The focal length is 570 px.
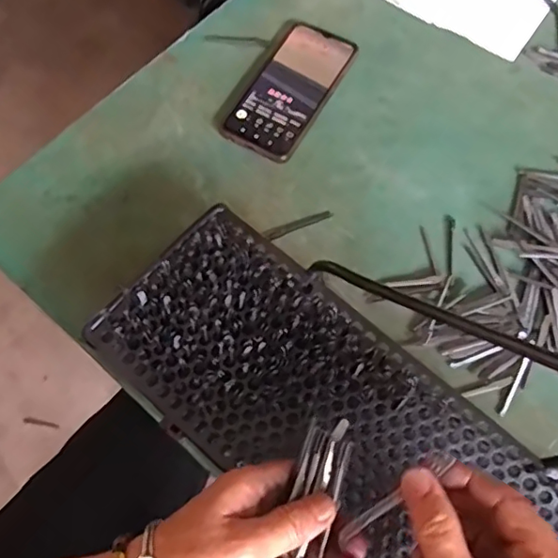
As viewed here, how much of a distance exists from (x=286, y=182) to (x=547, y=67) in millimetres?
310

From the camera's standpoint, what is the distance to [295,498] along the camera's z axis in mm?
315

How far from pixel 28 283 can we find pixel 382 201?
1.072ft

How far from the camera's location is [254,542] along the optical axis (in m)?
0.27

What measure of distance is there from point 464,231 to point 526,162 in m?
0.10

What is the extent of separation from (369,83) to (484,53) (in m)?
0.13

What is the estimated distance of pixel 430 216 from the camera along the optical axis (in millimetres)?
517

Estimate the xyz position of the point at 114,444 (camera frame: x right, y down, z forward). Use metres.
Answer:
(-0.159, 0.159, 0.544)

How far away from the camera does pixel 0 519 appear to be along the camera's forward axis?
493 millimetres

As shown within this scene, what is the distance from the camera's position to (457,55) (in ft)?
1.96

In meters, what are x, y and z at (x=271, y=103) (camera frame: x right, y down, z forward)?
(-0.008, -0.173, 0.558)

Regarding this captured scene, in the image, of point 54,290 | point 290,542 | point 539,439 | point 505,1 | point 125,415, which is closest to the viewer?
point 290,542

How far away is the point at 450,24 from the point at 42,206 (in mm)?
463

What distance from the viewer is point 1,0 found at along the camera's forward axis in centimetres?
147.9

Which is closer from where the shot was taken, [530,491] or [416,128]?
[530,491]

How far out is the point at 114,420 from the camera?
0.55 metres

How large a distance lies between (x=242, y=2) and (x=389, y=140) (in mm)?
237

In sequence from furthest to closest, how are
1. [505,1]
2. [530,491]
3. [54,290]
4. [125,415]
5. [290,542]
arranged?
[505,1]
[125,415]
[54,290]
[530,491]
[290,542]

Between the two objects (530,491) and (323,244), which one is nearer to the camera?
(530,491)

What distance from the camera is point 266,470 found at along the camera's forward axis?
31.6cm

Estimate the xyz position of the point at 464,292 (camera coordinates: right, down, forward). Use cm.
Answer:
(15.9, 1.2, 48.3)

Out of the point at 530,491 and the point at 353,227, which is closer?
the point at 530,491

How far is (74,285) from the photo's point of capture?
0.50 meters
